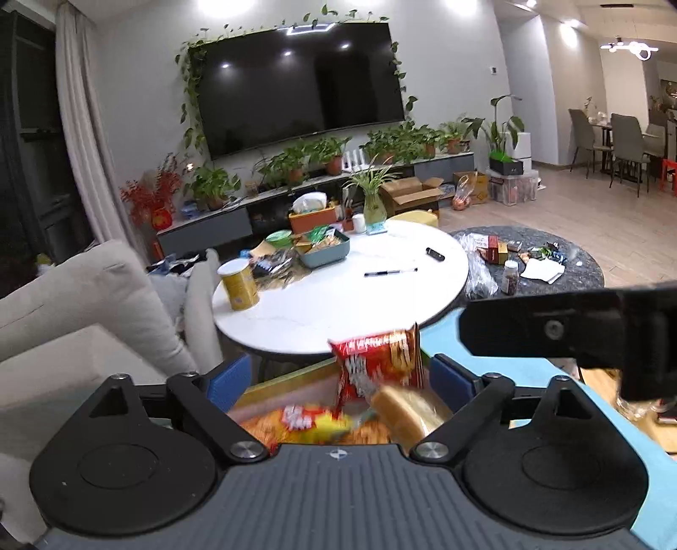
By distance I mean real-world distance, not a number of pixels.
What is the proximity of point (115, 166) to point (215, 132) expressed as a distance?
80.1 centimetres

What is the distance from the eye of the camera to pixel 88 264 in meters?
0.348

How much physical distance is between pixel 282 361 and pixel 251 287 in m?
0.257

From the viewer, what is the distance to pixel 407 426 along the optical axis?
259 millimetres

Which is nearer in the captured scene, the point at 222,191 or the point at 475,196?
the point at 222,191

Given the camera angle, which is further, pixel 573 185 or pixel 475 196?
pixel 573 185

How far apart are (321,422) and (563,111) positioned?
4.667 metres

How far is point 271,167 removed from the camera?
2.194 metres

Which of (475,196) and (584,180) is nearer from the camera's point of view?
(475,196)

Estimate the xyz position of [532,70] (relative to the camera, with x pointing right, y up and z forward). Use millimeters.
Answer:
(2495, 2752, 2788)

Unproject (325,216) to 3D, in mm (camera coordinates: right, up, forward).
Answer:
(-44, 250, 1146)

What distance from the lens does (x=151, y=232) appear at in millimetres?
2040

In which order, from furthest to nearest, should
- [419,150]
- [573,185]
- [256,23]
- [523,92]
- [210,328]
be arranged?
[523,92]
[573,185]
[419,150]
[256,23]
[210,328]

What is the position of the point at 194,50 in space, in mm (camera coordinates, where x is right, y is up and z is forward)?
(-1021, 1683, 1642)

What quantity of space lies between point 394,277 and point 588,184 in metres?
3.568

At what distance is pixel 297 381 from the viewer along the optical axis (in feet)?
1.135

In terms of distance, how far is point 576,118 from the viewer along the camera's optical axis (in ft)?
9.173

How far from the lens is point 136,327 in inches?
15.96

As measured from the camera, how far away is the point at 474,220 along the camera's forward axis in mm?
2169

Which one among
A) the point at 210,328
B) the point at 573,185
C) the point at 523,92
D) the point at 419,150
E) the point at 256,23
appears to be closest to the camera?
the point at 210,328

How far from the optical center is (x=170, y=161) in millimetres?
1917

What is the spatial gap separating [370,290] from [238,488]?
0.750 metres

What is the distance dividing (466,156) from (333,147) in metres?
1.247
